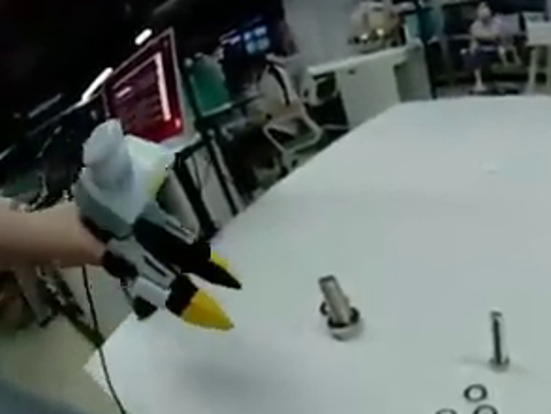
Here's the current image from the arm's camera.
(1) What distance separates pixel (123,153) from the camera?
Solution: About 0.30 m
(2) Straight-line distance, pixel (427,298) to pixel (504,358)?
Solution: About 0.13 m
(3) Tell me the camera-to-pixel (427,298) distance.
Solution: About 0.39 m
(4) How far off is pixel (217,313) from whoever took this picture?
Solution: About 0.35 m
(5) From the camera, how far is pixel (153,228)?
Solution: About 0.37 m
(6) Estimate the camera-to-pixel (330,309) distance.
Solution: About 0.39 m
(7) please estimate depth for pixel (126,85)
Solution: About 0.92 m
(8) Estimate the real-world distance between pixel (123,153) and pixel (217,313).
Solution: About 0.16 m
